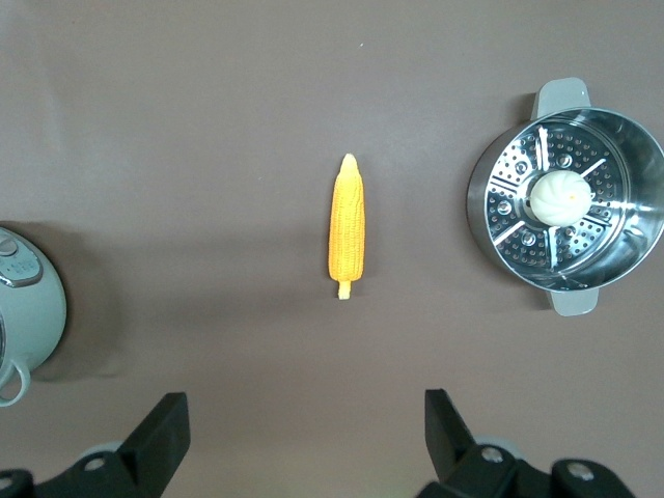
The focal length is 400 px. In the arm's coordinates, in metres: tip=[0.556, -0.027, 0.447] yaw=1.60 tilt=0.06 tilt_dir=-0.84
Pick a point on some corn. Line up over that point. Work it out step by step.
Corn: pixel (344, 256)
Spot straight below the gripper: (337, 247)
Gap right in the image ≈ 0.010 m
Gap up in the image ≈ -0.012 m
Image right, in the arm's axes = (cos(yaw), sin(yaw)) = (cos(1.60), sin(1.60)) = (-0.029, 1.000)
Image up, in the arm's axes = (-sin(yaw), cos(yaw)) = (-1.000, -0.029)
Move = gap right · image right + gap up · image up = 0.010 · (-0.029, 1.000) + (-0.012) · (-1.000, -0.029) = (0.012, 0.010) m
Goal = tip + move = (0.556, -0.027) + (0.012, 0.010) = (0.568, -0.017) m
Length of the move = √(0.012² + 0.010²) = 0.016 m
Lined up before the move (within 0.02 m)? 0.016 < 0.02, so yes
